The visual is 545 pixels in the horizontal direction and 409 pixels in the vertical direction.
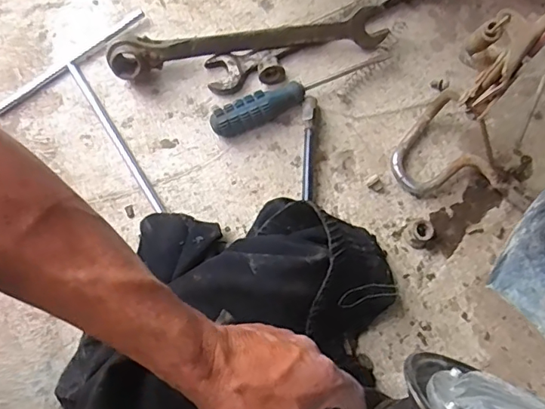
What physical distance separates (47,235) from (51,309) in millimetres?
51

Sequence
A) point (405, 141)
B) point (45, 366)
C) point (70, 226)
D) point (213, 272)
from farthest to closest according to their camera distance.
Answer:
point (405, 141)
point (45, 366)
point (213, 272)
point (70, 226)

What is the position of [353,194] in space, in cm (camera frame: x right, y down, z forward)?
(7.9, -1.0, 50.2)

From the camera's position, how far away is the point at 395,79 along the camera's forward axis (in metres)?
0.538

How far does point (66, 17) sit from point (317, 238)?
1.229 feet

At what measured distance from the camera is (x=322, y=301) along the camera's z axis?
0.413m

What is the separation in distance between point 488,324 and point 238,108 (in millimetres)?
310

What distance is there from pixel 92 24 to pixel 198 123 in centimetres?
17.0

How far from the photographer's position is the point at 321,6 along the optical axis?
565 millimetres

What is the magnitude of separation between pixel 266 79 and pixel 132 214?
0.191 metres

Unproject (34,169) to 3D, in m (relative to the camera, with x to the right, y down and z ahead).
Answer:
(-0.122, -0.018, 0.263)

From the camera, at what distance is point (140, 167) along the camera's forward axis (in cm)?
51.1

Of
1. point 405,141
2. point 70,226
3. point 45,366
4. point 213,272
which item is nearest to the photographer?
point 70,226

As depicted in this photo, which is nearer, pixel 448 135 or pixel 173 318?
pixel 173 318

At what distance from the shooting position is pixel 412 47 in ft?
1.787

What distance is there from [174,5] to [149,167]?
0.610ft

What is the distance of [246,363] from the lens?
1.011 ft

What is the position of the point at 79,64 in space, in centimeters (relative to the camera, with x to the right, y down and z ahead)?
(-20.4, -14.8, 54.1)

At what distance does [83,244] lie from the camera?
0.883 ft

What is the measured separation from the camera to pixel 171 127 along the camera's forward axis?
51.9 centimetres

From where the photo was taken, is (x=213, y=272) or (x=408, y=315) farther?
(x=408, y=315)

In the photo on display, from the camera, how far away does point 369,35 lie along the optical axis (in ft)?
1.753
